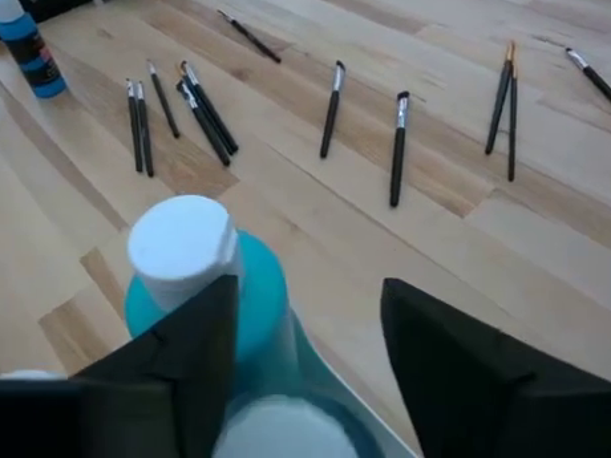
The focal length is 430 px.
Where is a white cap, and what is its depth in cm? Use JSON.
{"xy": [182, 239], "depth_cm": 10.7}
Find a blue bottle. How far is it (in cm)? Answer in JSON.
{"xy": [13, 24], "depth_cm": 38.8}
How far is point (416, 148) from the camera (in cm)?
35.6
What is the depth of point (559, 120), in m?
0.363
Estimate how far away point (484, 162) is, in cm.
34.1
